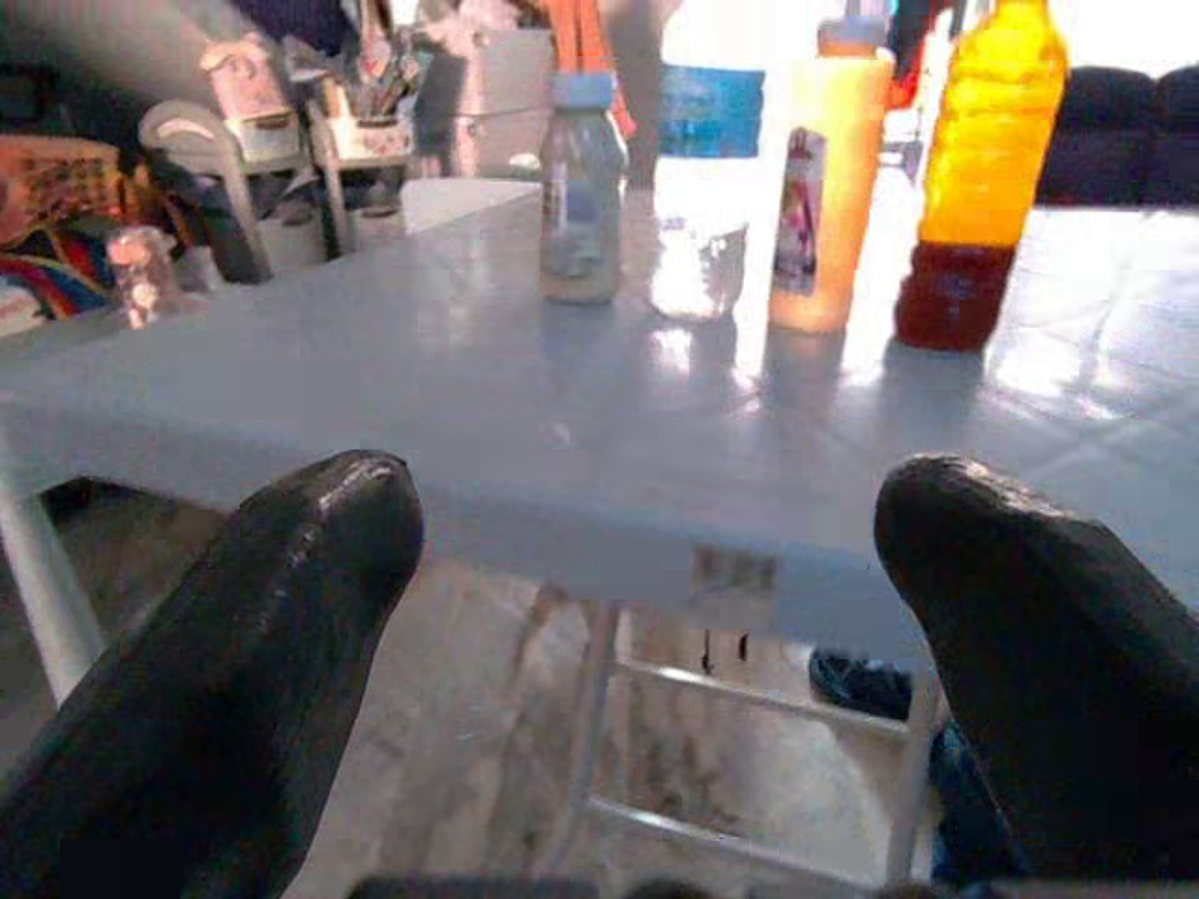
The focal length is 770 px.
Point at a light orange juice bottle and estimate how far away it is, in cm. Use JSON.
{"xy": [828, 169], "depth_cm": 40.0}
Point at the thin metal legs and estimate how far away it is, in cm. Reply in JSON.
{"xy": [594, 708], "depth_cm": 85.9}
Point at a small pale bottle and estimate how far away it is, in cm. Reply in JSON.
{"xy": [583, 188], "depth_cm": 45.3}
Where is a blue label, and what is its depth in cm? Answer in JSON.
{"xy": [710, 117], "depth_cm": 40.6}
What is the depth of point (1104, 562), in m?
0.07
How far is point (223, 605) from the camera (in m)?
0.06
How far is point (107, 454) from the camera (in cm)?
33.0
